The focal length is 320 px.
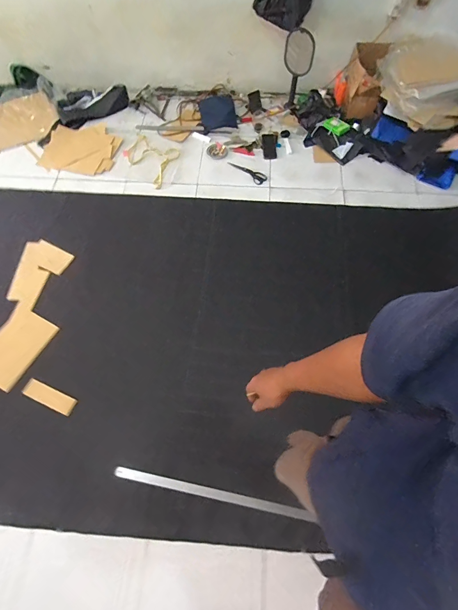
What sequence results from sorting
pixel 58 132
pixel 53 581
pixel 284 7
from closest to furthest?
pixel 53 581 < pixel 284 7 < pixel 58 132

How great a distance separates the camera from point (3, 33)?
1763 millimetres

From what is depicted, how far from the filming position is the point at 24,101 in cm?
186.9

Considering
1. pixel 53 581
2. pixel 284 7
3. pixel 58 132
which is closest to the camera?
pixel 53 581

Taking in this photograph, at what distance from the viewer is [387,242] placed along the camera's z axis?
1.867 meters

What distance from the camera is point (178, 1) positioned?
1.683 m

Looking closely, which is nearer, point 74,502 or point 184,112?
point 74,502

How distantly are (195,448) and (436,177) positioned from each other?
6.043ft

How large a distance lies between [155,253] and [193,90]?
1.135 m

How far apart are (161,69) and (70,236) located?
48.27 inches

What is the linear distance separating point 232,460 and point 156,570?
419 millimetres

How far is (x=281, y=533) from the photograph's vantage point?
109.8 centimetres

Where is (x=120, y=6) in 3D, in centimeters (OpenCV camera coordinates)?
(-58.0, -160.2, 171.6)

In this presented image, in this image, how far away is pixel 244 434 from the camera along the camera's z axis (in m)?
1.238

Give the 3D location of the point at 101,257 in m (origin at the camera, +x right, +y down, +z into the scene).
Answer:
(-0.676, -0.252, 1.698)

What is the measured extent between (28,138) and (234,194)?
1.243 meters

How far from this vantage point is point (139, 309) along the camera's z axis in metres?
1.671

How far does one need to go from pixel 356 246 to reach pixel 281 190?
0.553m

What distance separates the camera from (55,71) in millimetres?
1931

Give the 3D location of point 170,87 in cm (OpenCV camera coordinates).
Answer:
(-37.8, -140.8, 206.9)

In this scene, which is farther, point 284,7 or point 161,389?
point 284,7

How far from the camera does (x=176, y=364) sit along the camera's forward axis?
1363 mm
